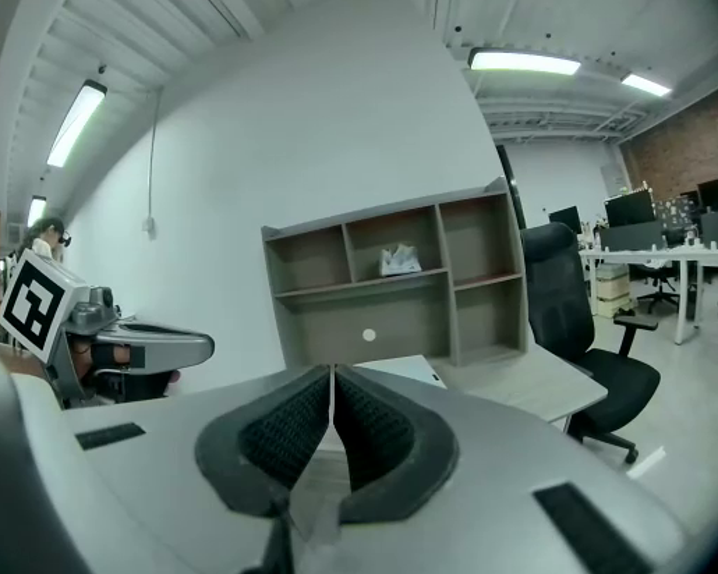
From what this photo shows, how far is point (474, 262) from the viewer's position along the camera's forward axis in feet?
2.499

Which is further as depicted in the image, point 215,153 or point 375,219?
point 215,153

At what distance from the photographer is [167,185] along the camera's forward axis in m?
0.916

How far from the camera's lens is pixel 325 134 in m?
0.766

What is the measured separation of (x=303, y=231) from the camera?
699 mm

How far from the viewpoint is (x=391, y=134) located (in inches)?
28.96

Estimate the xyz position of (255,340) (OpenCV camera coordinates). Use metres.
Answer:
(-0.489, 0.269, 0.937)

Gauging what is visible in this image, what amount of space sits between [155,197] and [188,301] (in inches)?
30.82

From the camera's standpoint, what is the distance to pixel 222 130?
82.2 cm

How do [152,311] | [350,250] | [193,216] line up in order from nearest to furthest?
[350,250]
[193,216]
[152,311]

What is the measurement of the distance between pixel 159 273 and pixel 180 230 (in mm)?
352

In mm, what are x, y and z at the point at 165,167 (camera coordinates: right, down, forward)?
(-1263, -761, 905)

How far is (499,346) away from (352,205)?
80.5cm

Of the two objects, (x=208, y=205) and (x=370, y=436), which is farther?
(x=208, y=205)

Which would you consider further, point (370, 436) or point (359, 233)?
point (359, 233)

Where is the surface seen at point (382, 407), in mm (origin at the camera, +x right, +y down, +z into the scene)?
(9, 42, 70)

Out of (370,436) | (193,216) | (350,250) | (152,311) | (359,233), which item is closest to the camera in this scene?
(370,436)

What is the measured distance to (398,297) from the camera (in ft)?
2.704

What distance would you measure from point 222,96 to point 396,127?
107.8 cm

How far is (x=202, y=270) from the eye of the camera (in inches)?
36.95

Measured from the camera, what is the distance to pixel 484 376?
603mm

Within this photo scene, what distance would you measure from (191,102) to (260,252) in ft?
4.125

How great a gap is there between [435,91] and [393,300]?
92.9 cm
